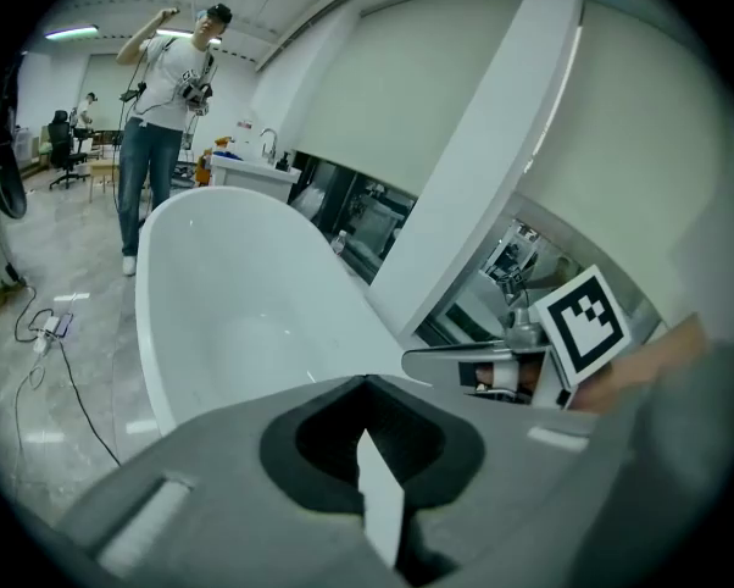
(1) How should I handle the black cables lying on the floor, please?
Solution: Lift them gently and avoid snagging them.
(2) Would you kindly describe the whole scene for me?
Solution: This is a fisheye view of a bright indoor room with a shiny tiled floor, pale walls and lowered blinds. A white bathtub sits in the middle, with a person in a white T-shirt and cap standing beyond it and a sink with a tap nearby. Part of a gripper device and a black-and-white square marker appear in the foreground, while a desk chair and another person are visible in the background.
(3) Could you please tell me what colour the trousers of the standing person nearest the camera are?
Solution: Blue.
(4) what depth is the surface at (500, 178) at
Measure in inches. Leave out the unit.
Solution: 14.5
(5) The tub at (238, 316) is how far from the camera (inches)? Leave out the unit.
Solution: 32.5
